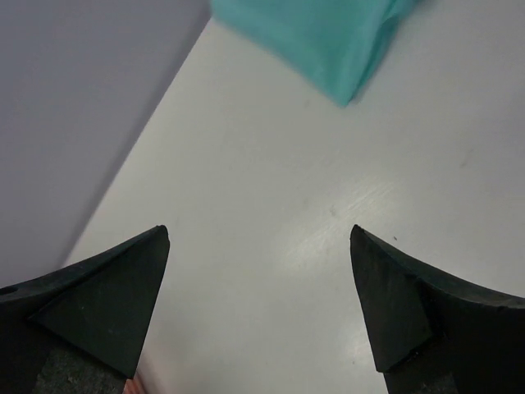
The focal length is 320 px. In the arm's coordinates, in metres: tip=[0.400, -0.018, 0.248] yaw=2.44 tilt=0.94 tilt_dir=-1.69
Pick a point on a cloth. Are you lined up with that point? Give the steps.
Cloth: at (334, 41)
Going straight down, the gripper lands at: (402, 188)
Gap right in the image ≈ -0.067 m
Gap up in the image ≈ 0.150 m
Image right, in the arm's axes = (cos(yaw), sin(yaw)) = (cos(2.44), sin(2.44)) = (-0.764, 0.645)
Image up, in the arm's axes = (-sin(yaw), cos(yaw)) = (-0.645, -0.764)
Move = gap right * image right + gap up * image up = -0.067 * (-0.764, 0.645) + 0.150 * (-0.645, -0.764) = (-0.046, -0.158) m
New position = tip + move = (0.400, -0.018) + (-0.046, -0.158) = (0.354, -0.176) m
Distance to move = sqrt((-0.046)^2 + (-0.158)^2) = 0.165 m
Lined up (within 0.02 m)? 0.165 >= 0.02, so no
